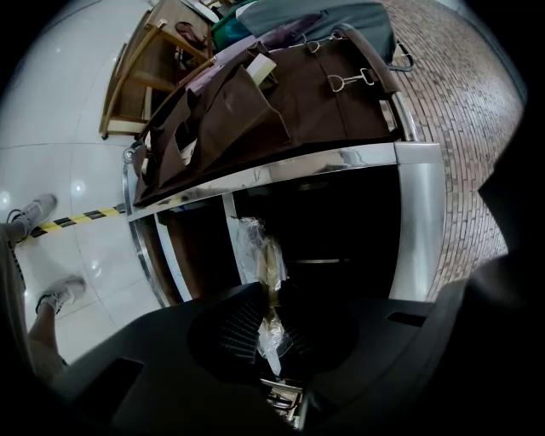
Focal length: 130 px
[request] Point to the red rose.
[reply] no red rose in view
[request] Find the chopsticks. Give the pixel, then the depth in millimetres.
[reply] not in the image
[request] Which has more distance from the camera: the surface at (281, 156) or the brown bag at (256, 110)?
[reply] the surface at (281, 156)
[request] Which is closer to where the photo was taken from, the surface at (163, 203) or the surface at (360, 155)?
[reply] the surface at (360, 155)
